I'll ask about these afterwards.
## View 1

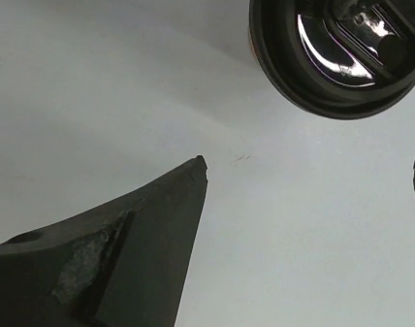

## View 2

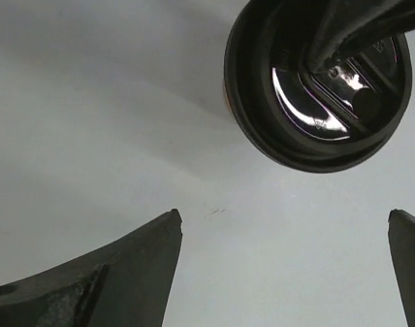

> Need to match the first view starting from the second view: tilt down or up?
down
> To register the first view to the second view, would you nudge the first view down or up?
down
